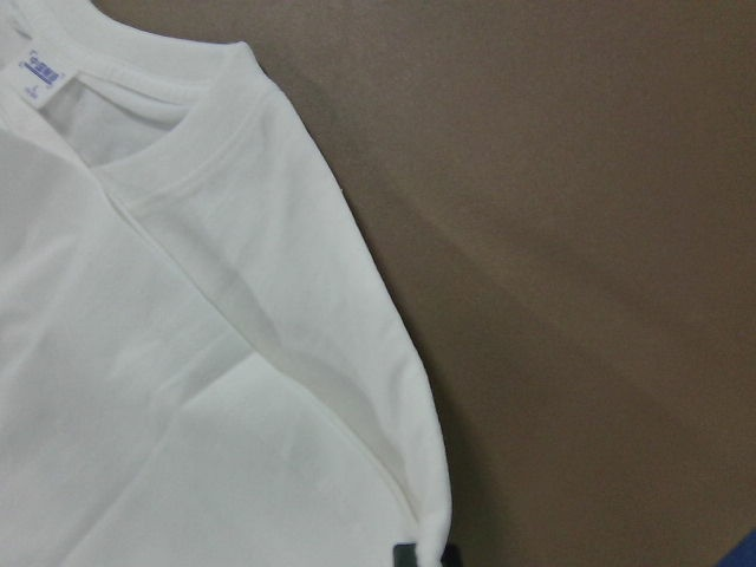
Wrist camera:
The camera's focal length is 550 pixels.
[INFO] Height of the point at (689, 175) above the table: 0.0 inches
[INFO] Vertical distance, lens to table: 7.6 inches
